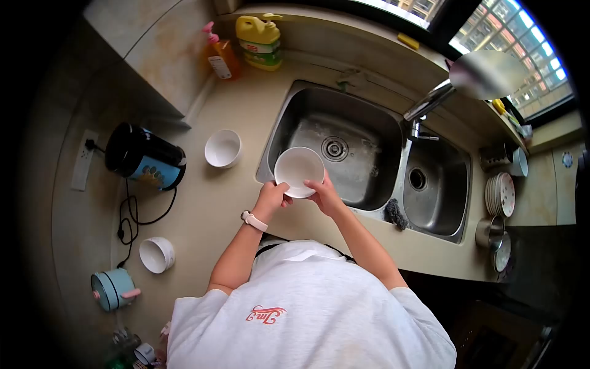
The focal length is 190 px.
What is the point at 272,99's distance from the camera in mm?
560

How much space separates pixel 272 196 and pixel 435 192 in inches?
30.32

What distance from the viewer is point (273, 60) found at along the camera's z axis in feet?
1.63

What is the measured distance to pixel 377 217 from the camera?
54.9cm

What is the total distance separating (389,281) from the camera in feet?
1.10

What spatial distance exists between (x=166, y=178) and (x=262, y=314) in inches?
19.48

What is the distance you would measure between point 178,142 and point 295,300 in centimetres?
69.1

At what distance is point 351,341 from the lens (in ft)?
0.53

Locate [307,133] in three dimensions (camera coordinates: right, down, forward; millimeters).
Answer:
(15, -259, 740)

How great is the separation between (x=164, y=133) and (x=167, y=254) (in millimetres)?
491

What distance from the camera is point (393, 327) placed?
18.2cm

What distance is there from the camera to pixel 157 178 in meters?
0.41

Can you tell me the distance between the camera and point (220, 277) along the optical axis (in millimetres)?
317

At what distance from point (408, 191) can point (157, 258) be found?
3.273 feet

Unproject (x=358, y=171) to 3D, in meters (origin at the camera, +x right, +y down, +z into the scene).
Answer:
(0.218, -0.104, 0.735)

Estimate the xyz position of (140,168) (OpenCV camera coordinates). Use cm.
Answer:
(-41.5, -7.3, 33.8)

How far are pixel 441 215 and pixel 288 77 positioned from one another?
89.0 cm

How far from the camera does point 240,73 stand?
540 millimetres
